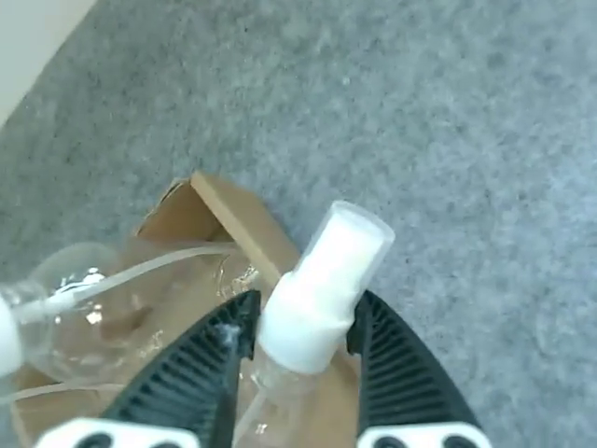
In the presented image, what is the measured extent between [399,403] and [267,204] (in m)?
0.127

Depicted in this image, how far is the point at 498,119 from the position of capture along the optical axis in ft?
0.509

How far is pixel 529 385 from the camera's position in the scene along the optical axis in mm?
144

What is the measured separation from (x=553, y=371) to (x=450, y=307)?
0.124ft

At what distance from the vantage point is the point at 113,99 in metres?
0.247

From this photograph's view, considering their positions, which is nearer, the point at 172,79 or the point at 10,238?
the point at 172,79

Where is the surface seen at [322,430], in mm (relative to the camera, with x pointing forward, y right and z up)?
(173, 5, -84)

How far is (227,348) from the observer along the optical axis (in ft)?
0.318

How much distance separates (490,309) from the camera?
151 mm

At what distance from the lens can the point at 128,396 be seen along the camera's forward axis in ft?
0.257

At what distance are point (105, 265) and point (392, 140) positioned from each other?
0.115m

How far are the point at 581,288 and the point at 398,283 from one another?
0.061m

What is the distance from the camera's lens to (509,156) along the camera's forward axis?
15.2 cm

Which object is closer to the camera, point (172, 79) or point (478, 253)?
point (478, 253)

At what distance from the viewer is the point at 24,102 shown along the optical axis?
0.285 meters

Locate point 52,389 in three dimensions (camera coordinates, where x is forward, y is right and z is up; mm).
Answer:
(207, -126, -81)

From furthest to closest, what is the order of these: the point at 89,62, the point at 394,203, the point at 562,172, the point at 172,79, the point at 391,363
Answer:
1. the point at 89,62
2. the point at 172,79
3. the point at 394,203
4. the point at 562,172
5. the point at 391,363

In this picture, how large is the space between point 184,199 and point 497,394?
13.7cm

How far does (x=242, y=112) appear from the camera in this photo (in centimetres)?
20.5

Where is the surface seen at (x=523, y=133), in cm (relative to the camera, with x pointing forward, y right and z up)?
(15.1, 7.7, 3.2)

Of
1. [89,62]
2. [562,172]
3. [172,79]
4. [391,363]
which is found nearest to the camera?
[391,363]

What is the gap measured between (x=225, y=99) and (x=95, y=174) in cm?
9.7

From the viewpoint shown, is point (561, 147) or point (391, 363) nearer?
point (391, 363)
